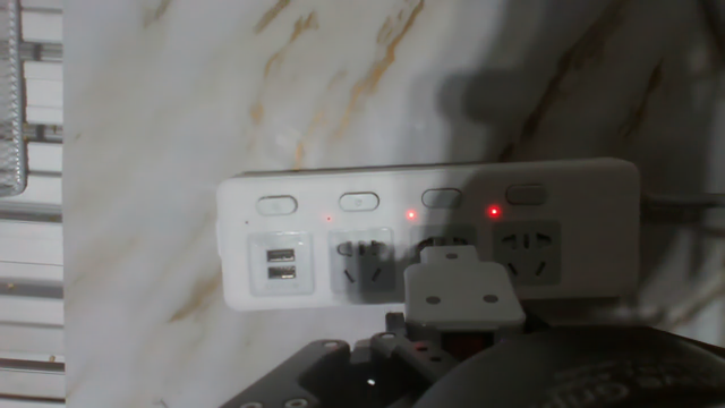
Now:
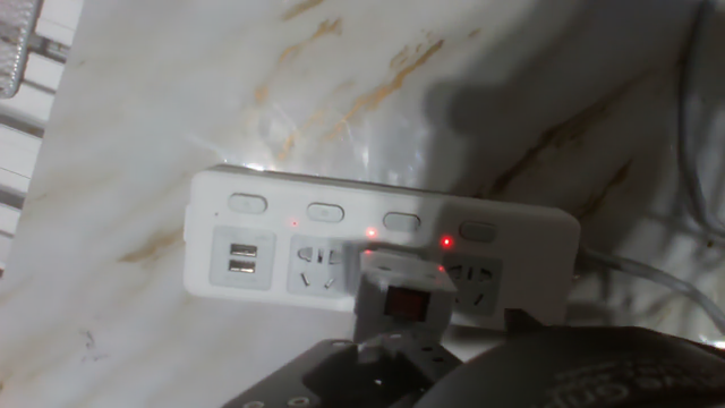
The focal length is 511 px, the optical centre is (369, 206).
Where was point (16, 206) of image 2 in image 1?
[57, 297]
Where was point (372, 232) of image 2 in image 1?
[411, 215]
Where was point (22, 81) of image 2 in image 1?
[27, 172]
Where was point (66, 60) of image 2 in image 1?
[63, 140]
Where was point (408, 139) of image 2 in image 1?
[418, 111]
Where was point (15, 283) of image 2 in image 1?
[77, 373]
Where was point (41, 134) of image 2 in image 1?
[59, 219]
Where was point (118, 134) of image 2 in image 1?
[132, 195]
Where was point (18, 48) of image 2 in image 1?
[15, 141]
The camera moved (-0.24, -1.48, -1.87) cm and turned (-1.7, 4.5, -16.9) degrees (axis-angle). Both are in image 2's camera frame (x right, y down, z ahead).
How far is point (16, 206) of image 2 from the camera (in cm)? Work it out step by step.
Match in image 1: (57, 297)
Lens distortion: small
With the camera's turn undone = (57, 297) rotated by (1.7, -4.5, 16.9) degrees = (-11, 181)
Disparity in x = -11 - 16 = -27 px
Pixels from centre = -11 - 369 = -380 px
Depth = (focal length · move right - pixels from centre · move ahead) / disparity = (511 · (-0.24) - (-380) · (-1.87)) / (-27) = (-122.64 - 710.6) / (-27) = -833.24 / (-27) = 30.9 cm
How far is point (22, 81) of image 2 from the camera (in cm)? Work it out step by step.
Match in image 1: (27, 172)
Lens distortion: small
With the camera's turn undone = (27, 172) rotated by (1.7, -4.5, 16.9) degrees = (-7, 44)
Disparity in y = 44 - 81 = -37 px
Pixels from centre = 44 - 206 = -162 px
Depth = (focal length · move down - pixels from centre · move ahead) / disparity = (511 · (-1.48) - (-162) · (-1.87)) / (-37) = (-756.28 - 302.94) / (-37) = -1059.22 / (-37) = 28.6 cm
